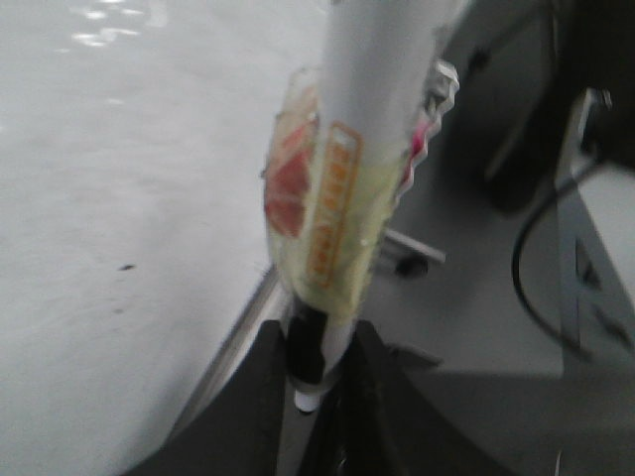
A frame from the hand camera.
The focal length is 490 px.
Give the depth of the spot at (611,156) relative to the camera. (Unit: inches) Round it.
17
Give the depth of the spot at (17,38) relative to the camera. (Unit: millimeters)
141
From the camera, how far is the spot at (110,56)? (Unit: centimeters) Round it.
16
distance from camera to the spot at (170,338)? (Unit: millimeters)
184
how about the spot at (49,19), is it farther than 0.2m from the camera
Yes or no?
No.
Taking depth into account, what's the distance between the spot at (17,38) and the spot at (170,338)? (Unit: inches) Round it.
4
